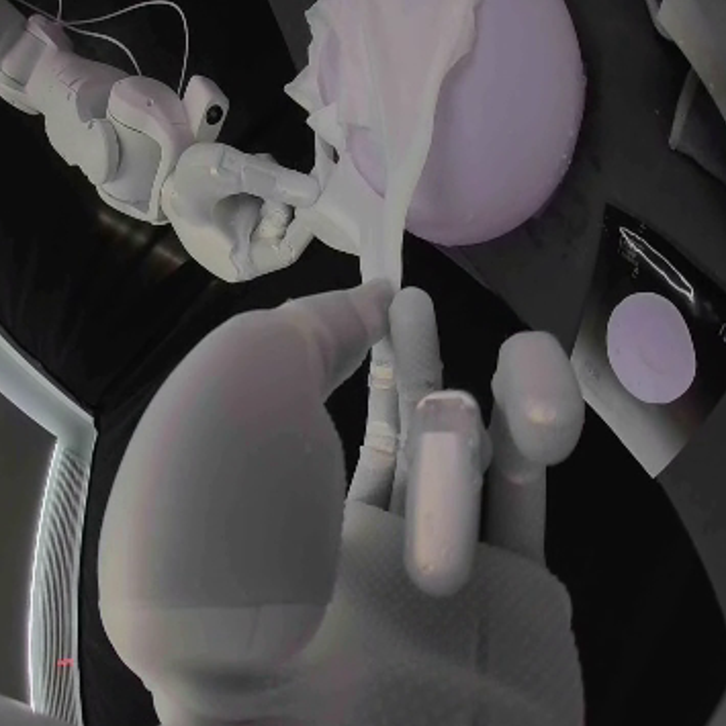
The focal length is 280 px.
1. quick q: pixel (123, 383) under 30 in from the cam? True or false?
false
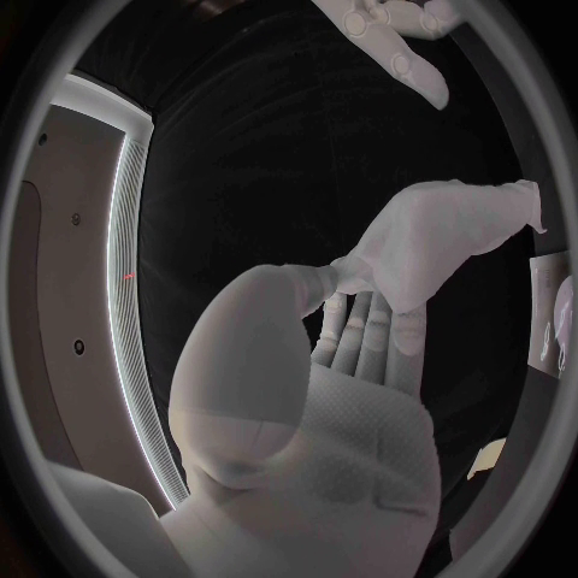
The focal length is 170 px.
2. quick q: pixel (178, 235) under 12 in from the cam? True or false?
false
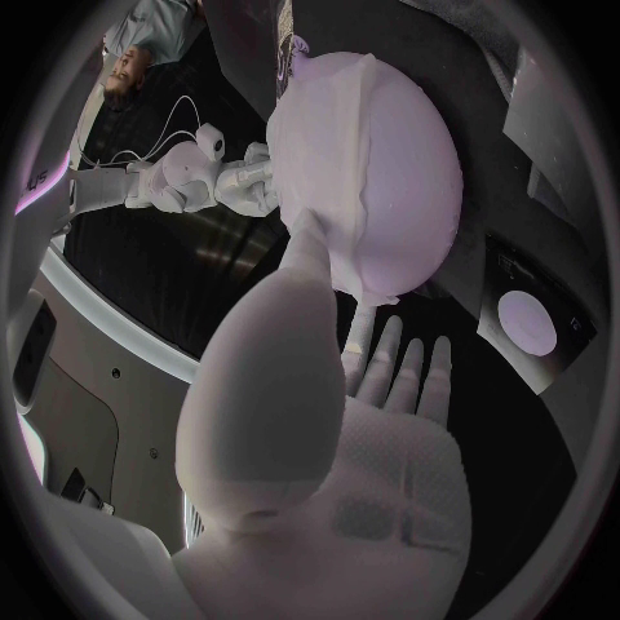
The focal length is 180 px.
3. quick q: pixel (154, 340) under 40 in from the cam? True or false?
false
